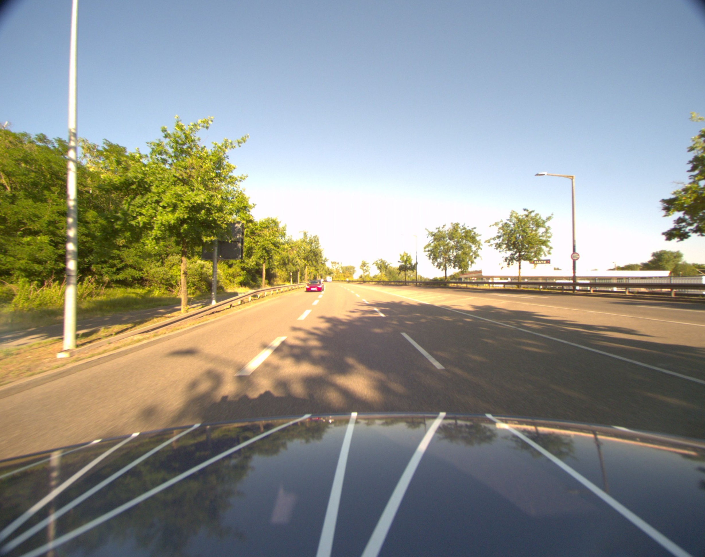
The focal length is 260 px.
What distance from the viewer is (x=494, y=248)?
24.3 meters

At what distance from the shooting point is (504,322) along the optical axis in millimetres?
8829

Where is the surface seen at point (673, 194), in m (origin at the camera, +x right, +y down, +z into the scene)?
(14.52, -3.80, 11.70)

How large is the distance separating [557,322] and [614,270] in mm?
49538

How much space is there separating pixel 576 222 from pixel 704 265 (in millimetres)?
48301

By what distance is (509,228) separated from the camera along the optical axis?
23791 mm

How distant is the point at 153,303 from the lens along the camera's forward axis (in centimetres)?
1508

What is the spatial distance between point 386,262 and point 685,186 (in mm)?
49796

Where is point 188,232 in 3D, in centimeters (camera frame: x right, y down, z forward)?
(-577, -162, 928)

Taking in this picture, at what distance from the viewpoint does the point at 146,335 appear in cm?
730

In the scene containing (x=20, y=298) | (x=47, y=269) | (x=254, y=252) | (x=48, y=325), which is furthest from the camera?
(x=254, y=252)

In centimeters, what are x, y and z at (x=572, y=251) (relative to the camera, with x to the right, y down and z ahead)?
(1549, -189, 1829)

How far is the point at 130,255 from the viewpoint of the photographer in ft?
56.2

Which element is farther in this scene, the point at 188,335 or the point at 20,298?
the point at 20,298

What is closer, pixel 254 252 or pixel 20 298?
pixel 20 298

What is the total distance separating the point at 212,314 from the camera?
1137 cm

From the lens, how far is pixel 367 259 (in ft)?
237

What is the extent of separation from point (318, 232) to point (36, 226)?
28324 millimetres

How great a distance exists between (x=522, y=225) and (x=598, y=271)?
106 feet

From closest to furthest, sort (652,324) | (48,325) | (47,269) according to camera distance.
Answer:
(652,324) → (48,325) → (47,269)

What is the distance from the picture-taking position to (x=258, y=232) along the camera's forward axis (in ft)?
72.2

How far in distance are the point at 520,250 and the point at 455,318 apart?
1757cm

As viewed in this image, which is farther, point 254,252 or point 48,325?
point 254,252
